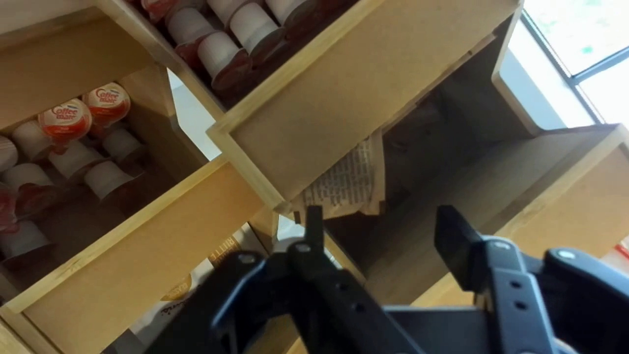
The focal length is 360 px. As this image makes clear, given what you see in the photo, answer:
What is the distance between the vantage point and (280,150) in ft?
0.59

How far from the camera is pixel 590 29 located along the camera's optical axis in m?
1.95

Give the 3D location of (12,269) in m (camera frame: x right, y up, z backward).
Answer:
(-0.239, -0.071, -0.284)

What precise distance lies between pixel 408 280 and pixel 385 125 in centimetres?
9.0

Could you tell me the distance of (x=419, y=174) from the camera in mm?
334

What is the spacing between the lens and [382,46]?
0.18m

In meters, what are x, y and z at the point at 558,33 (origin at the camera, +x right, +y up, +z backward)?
(1.385, 0.835, -2.066)

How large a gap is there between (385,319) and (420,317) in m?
0.02

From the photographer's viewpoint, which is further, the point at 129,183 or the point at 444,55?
the point at 129,183

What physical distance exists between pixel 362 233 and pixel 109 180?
224 millimetres

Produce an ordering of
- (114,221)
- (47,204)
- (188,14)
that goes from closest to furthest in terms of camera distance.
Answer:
(188,14) → (47,204) → (114,221)

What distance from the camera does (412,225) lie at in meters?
0.27

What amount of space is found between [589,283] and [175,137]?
30.2 cm

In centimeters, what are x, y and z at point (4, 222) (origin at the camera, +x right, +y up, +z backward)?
(-22.4, -3.1, -25.9)

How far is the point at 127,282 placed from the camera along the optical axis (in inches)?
8.24

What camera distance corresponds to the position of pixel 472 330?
8.8 centimetres

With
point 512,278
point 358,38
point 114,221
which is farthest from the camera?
point 114,221

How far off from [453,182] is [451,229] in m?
0.14

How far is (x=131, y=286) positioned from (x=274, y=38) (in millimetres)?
189

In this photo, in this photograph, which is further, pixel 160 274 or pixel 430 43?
pixel 160 274

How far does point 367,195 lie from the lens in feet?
0.60

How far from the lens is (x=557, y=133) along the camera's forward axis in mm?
226

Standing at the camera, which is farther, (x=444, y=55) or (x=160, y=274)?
(x=160, y=274)
